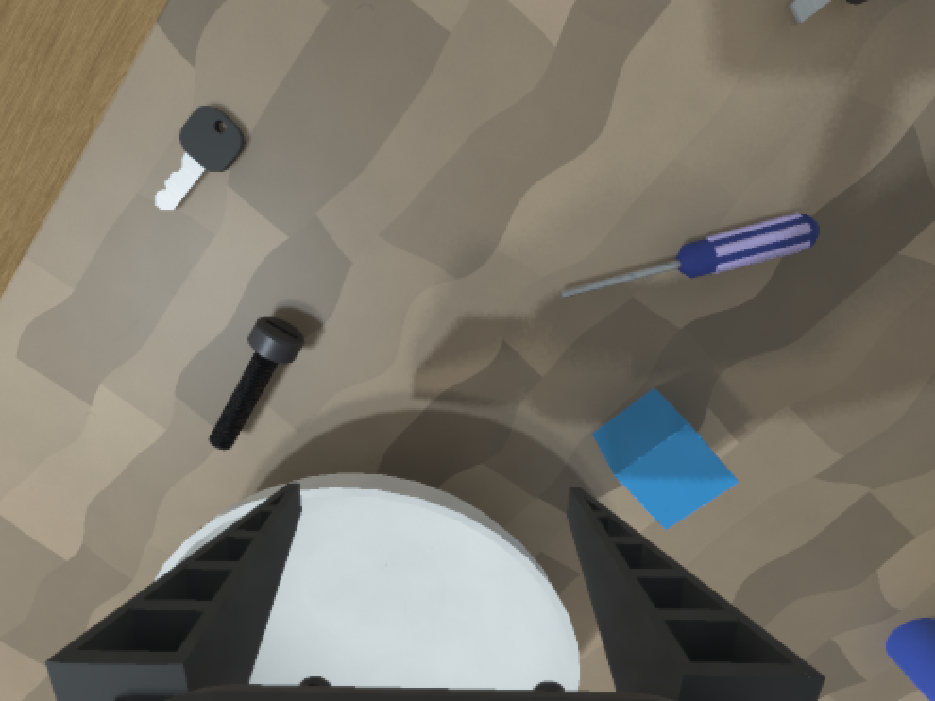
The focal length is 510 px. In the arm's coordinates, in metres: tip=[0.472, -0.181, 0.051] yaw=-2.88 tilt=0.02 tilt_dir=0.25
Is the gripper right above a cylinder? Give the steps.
Cylinder: at (930, 662)
Where the gripper would land: (438, 408)
Gap right in the image ≈ 0.210 m
Gap up in the image ≈ -0.104 m
Image right, in the arm's axes = (cos(yaw), sin(yaw)) = (cos(-2.88), sin(-2.88)) = (-0.966, -0.259)
Image up, in the arm's axes = (-sin(yaw), cos(yaw)) = (0.259, -0.966)
Move = gap right · image right + gap up · image up = 0.210 · (-0.966, -0.259) + (-0.104) · (0.259, -0.966) = (-0.230, 0.046) m
New position = tip + move = (0.472, -0.181) + (-0.230, 0.046) = (0.242, -0.135) m
Distance to move = √((-0.230)² + 0.046²) = 0.235 m
Lined up (within 0.02 m)? 0.235 ≥ 0.02, so no
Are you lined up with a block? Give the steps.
Block: at (662, 460)
Where the gripper would land: (438, 408)
Gap right in the image ≈ 0.078 m
Gap up in the image ≈ -0.002 m
Image right, in the arm's axes = (cos(yaw), sin(yaw)) = (cos(-2.88), sin(-2.88)) = (-0.966, -0.259)
Image up, in the arm's axes = (-sin(yaw), cos(yaw)) = (0.259, -0.966)
Move = gap right · image right + gap up · image up = 0.078 · (-0.966, -0.259) + (-0.002) · (0.259, -0.966) = (-0.076, -0.018) m
New position = tip + move = (0.472, -0.181) + (-0.076, -0.018) = (0.396, -0.199) m
Distance to move = √((-0.076)² + (-0.018)²) = 0.078 m
Lined up (within 0.02 m)? 0.078 ≥ 0.02, so no
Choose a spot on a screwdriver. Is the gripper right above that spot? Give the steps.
Screwdriver: at (726, 250)
Where the gripper would land: (438, 408)
Gap right in the image ≈ 0.095 m
Gap up in the image ≈ 0.067 m
Image right, in the arm's axes = (cos(yaw), sin(yaw)) = (cos(-2.88), sin(-2.88)) = (-0.966, -0.259)
Image up, in the arm's axes = (-sin(yaw), cos(yaw)) = (0.259, -0.966)
Move = gap right · image right + gap up · image up = 0.095 · (-0.966, -0.259) + 0.067 · (0.259, -0.966) = (-0.074, -0.089) m
New position = tip + move = (0.472, -0.181) + (-0.074, -0.089) = (0.398, -0.270) m
Distance to move = √((-0.074)² + (-0.089)²) = 0.116 m
Lined up (within 0.02 m)? 0.116 ≥ 0.02, so no
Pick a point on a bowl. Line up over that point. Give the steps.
Bowl: at (405, 592)
Where the gripper would land: (438, 408)
Gap right in the image ≈ -0.014 m
Gap up in the image ≈ -0.090 m
Image right, in the arm's axes = (cos(yaw), sin(yaw)) = (cos(-2.88), sin(-2.88)) = (-0.966, -0.259)
Image up, in the arm's axes = (-sin(yaw), cos(yaw)) = (0.259, -0.966)
Move = gap right · image right + gap up · image up = -0.014 · (-0.966, -0.259) + (-0.090) · (0.259, -0.966) = (-0.010, 0.091) m
New position = tip + move = (0.472, -0.181) + (-0.010, 0.091) = (0.462, -0.090) m
Distance to move = √((-0.010)² + 0.091²) = 0.092 m
Already lined up (within 0.02 m)? 0.092 ≥ 0.02, so no
